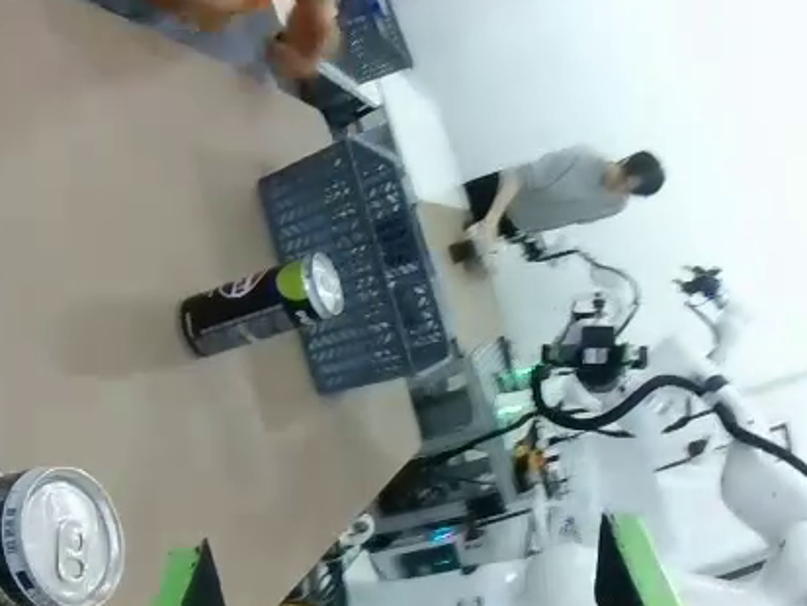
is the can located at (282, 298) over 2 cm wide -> yes
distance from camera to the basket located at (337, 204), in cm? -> 80.5
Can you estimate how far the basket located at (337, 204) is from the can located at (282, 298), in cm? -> 27.1
